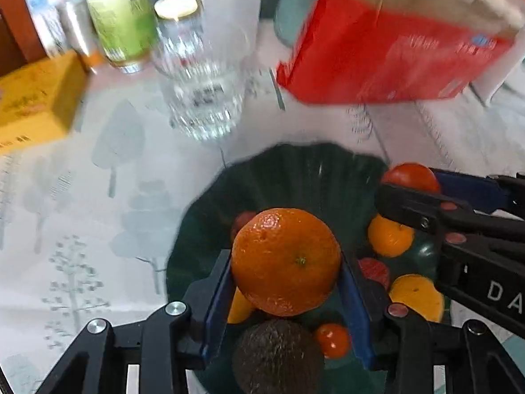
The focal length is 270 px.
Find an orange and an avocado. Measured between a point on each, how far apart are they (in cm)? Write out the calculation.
Orange: at (287, 261), depth ≈ 10.0 cm
Avocado: at (278, 366), depth ≈ 13.2 cm
Difference across the image ≈ 7.4 cm
Depth difference = 13.2 - 10.0 = 3.2 cm
Distance = √(difference across the image² + depth difference²) = √(7.4² + 3.2²) = 8.1 cm
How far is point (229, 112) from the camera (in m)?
0.247
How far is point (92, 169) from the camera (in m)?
0.224
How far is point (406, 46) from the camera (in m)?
0.201
